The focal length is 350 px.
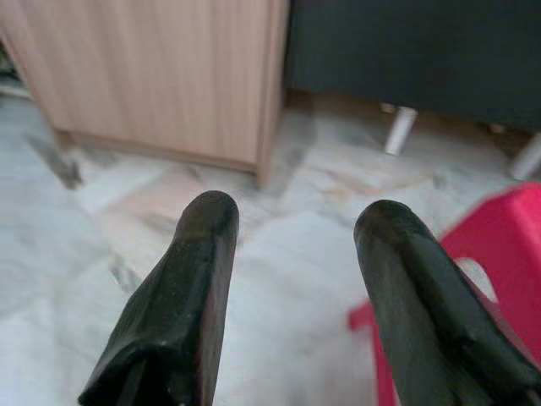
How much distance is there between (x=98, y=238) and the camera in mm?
794

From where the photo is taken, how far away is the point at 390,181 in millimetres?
1022

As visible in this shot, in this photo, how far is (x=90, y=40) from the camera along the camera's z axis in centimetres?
69.4

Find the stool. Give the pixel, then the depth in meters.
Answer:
(499,254), 0.351 meters

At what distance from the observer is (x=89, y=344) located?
0.644m

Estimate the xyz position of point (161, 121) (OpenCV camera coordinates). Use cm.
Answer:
(-27.4, -20.0, 82.1)

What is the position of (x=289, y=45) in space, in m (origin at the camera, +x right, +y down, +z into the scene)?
(0.033, -0.380, 0.813)

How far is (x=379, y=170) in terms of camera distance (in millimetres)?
1049

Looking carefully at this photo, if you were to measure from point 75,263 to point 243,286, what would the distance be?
376 mm

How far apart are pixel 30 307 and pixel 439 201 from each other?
103.1 cm

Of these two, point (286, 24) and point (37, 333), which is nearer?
point (37, 333)

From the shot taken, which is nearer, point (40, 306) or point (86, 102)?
point (40, 306)

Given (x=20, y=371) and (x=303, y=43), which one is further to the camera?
(x=303, y=43)

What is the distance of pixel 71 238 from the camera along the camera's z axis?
2.591 feet

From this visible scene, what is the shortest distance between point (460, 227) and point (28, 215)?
915 mm

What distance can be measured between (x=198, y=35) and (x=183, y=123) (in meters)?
0.221

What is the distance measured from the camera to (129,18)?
2.125 ft

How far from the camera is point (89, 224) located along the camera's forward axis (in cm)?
81.5
